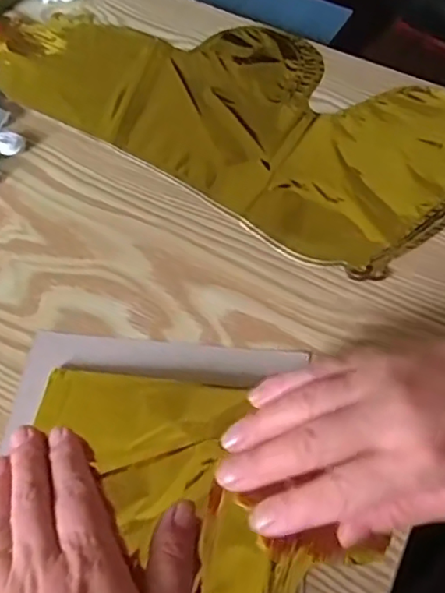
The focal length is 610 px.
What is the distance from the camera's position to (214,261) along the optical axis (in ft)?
1.333

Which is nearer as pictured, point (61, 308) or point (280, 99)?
point (61, 308)

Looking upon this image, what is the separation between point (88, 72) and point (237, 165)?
16.1cm

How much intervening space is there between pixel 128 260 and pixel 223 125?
5.38 inches

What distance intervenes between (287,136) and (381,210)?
0.094 m

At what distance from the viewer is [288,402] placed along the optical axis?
301 millimetres

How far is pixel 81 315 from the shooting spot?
38.5 centimetres

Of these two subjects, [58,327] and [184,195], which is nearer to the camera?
[58,327]

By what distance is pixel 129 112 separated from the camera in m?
0.473

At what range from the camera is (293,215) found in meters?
0.422

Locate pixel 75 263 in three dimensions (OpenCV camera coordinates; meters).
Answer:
(-0.095, -0.024, 0.406)

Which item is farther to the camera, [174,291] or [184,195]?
[184,195]

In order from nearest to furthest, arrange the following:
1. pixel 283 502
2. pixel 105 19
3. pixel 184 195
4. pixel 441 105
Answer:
pixel 283 502 < pixel 184 195 < pixel 441 105 < pixel 105 19

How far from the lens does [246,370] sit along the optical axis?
1.187ft

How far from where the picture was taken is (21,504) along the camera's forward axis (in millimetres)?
296

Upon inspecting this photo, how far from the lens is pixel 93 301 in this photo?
0.391 m

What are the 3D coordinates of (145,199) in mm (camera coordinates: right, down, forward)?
(-54, -72, 435)

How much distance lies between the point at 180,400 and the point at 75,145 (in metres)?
0.227

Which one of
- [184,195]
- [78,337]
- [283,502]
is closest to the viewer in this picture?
[283,502]

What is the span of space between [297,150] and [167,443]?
0.780ft

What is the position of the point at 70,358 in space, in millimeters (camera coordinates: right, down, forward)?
(-88, 34, 368)

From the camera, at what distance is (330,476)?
27.3 centimetres

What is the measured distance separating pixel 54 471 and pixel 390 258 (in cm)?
24.4
